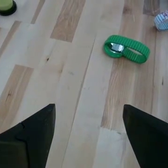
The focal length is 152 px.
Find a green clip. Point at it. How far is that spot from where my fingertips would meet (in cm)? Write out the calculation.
Where the fingertips would meet: at (89, 110), depth ≈ 10.9 cm
Green clip: at (126, 49), depth ≈ 28.5 cm
Forward = object depth − fingertip depth = 28.5 − 10.9 = 17.6 cm
Right of the fingertips ≈ 8.6 cm
Down from the fingertips ≈ -8.6 cm
Straight-line distance = √(forward² + right² + down²) = √(17.6² + 8.6² + (-8.6)²) = 21.4 cm
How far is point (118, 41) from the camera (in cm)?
26.7
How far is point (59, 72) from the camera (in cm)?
27.9
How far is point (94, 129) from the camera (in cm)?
24.1
